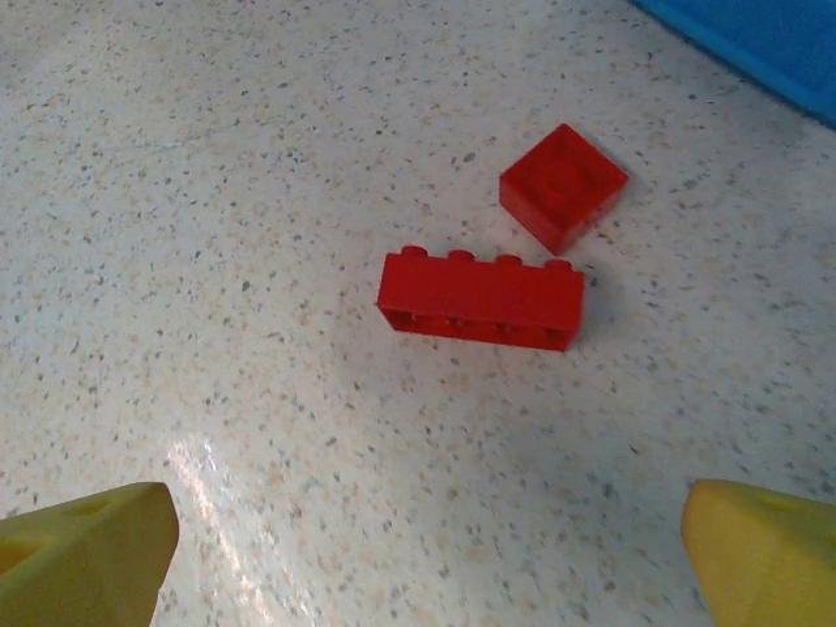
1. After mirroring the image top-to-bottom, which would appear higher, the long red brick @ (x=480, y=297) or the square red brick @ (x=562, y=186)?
the long red brick
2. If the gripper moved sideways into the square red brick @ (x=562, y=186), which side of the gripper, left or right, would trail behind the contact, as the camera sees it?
left
